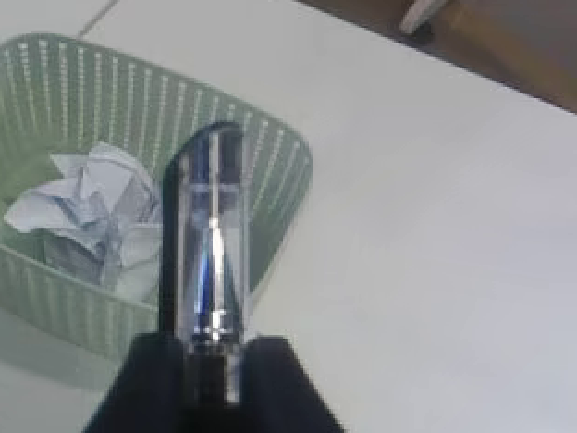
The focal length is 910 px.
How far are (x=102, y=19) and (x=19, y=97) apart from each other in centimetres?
16.9

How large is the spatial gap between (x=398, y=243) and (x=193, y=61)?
0.21m

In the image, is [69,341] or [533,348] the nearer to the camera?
[69,341]

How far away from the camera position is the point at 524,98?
0.72 metres

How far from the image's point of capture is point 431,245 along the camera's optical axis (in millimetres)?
610

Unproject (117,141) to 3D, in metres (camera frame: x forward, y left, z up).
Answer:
(0.579, 0.110, 0.048)

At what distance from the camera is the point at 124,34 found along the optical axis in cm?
68.5

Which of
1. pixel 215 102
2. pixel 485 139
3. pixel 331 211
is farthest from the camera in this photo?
pixel 485 139

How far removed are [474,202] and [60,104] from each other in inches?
11.32

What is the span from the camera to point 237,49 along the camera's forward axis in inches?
27.41

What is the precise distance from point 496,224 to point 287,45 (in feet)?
0.69

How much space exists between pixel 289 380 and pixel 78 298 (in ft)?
1.16

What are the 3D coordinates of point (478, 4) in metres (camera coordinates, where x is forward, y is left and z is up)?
(1.928, -0.391, 0.441)

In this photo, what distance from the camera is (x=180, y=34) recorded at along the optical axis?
0.70 meters

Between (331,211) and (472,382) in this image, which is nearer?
(472,382)

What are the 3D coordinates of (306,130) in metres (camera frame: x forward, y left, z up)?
(0.655, -0.013, 0.062)

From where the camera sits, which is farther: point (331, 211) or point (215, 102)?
point (331, 211)

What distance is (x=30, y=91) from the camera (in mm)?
552

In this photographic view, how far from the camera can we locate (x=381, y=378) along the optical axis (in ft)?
1.78

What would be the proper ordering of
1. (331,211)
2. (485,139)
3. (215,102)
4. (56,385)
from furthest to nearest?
(485,139)
(331,211)
(215,102)
(56,385)

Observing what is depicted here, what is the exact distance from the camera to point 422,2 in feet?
6.29

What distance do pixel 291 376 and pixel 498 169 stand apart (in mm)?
579

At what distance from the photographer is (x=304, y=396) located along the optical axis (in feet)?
0.33
